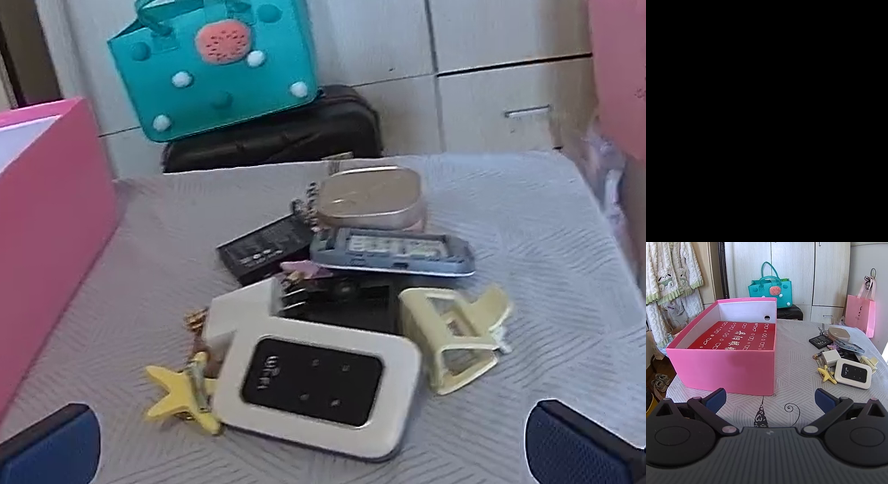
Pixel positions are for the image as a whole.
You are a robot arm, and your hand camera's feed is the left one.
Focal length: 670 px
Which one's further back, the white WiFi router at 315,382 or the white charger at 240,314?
The white charger.

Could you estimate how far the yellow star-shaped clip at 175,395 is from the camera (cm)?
32.5 cm.

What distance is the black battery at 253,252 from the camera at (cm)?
44.9 cm.

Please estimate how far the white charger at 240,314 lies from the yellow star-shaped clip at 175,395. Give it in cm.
5.9 cm.

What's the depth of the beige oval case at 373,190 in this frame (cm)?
46.0 cm.

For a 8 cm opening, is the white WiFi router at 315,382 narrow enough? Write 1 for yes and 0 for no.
1

